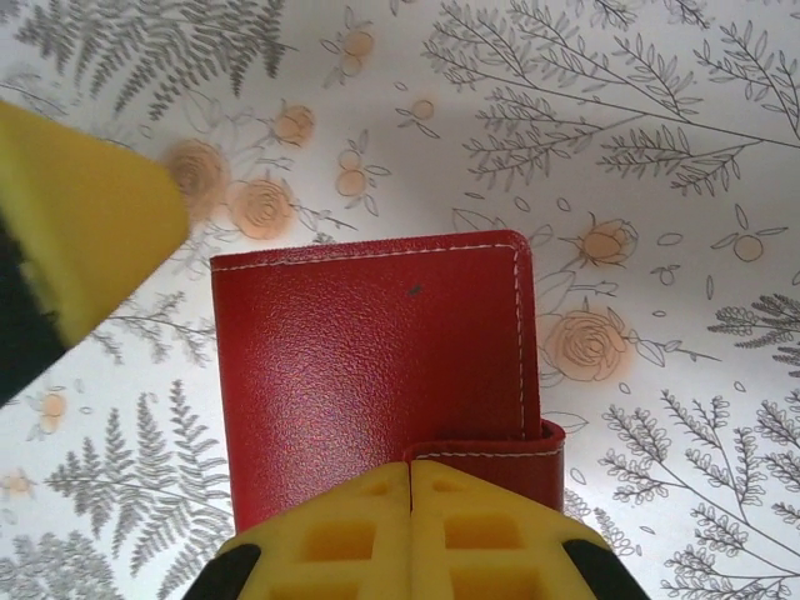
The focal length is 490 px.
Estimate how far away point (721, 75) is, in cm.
17.5
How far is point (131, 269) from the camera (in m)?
0.076
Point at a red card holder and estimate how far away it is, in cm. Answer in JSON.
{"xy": [370, 355], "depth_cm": 10.1}
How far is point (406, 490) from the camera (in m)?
0.078
